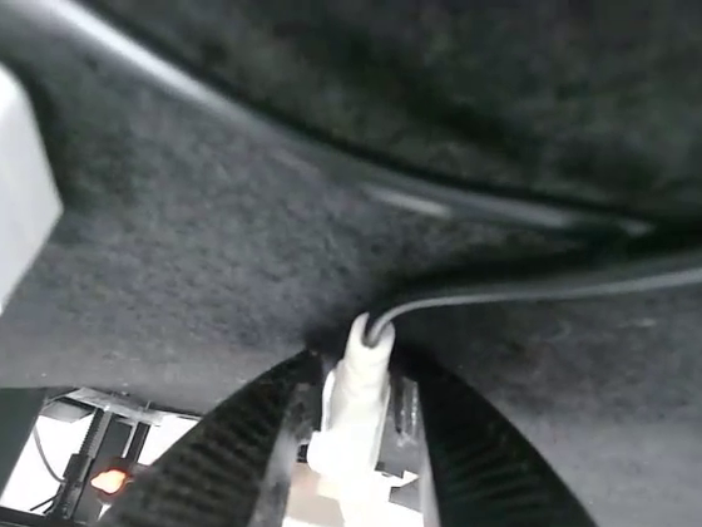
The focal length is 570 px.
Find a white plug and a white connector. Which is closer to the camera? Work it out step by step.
White plug: at (15, 207), depth ≈ 7.3 cm
White connector: at (344, 451), depth ≈ 12.6 cm
Comparison: 7.3 < 12.6
Closer: white plug
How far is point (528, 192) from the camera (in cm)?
6.1
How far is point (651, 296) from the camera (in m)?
0.075
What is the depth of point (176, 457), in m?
0.096
